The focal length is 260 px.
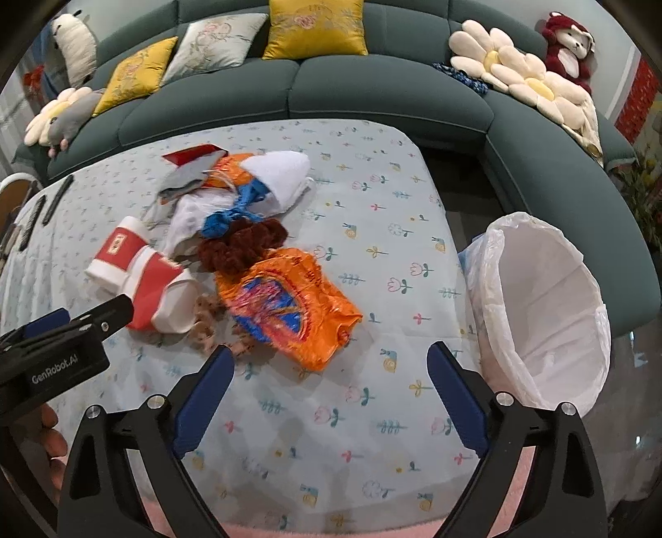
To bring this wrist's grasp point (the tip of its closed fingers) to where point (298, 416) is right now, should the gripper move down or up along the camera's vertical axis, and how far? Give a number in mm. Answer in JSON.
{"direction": "down", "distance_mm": 73}

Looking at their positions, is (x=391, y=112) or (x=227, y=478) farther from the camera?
(x=391, y=112)

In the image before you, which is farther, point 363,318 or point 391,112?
point 391,112

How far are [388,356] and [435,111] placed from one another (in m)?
0.801

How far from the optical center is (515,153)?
0.550 metres

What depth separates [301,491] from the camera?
150 mm

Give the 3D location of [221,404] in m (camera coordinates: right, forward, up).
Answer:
(-0.093, 0.182, -0.105)

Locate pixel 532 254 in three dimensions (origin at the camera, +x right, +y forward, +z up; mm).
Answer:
(296, 295, 35)

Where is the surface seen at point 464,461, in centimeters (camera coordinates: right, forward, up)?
(11.4, 15.8, -15.9)

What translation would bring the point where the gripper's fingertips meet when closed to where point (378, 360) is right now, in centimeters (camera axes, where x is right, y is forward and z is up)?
(3.7, 7.7, -3.2)

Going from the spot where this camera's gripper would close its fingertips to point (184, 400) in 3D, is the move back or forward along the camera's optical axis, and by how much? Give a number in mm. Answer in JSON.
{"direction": "back", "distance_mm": 59}

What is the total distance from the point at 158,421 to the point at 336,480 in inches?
6.36

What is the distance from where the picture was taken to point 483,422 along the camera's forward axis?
62mm

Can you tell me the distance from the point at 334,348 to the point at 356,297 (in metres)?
0.062

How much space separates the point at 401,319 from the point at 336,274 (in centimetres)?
7.4

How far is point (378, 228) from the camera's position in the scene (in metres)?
0.272

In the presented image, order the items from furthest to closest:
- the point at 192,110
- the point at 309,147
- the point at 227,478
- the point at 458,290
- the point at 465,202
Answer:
the point at 465,202 → the point at 192,110 → the point at 309,147 → the point at 458,290 → the point at 227,478

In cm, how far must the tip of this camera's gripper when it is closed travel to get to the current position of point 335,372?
8.2

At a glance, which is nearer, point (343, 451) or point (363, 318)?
point (343, 451)

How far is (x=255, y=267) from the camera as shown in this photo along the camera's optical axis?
209 mm

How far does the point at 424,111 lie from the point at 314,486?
91.0 centimetres

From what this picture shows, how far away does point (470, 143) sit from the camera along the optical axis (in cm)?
73.1

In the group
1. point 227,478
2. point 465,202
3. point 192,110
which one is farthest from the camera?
point 465,202

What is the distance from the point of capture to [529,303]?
0.345 meters

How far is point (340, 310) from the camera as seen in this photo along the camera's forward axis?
0.670 ft

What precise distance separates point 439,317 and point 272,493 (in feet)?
0.702

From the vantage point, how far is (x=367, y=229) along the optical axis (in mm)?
271
